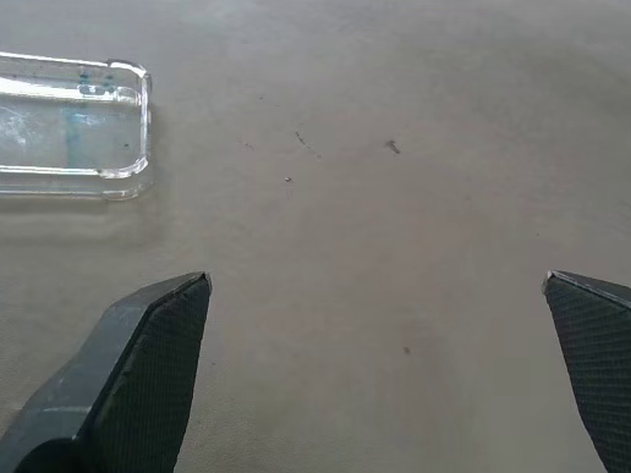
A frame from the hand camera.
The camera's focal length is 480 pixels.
The depth of point (440, 182) minus the depth of point (157, 444) comes out to 12.9 cm.
The z-distance from the camera to point (278, 29) is 26.2 cm.
Out of point (302, 174) and point (92, 176), closest to the camera is point (92, 176).
Between point (568, 155) and point (165, 418), the one that comes first in depth is point (165, 418).
